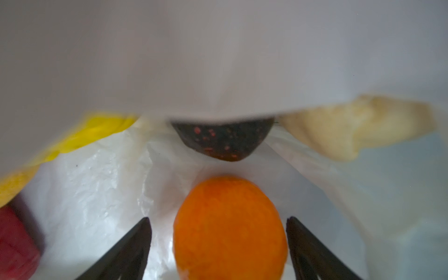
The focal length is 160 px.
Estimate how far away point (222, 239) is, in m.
0.076
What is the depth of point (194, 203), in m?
0.088
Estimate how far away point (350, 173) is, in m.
0.120
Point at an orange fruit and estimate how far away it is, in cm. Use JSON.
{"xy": [230, 230], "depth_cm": 7.8}
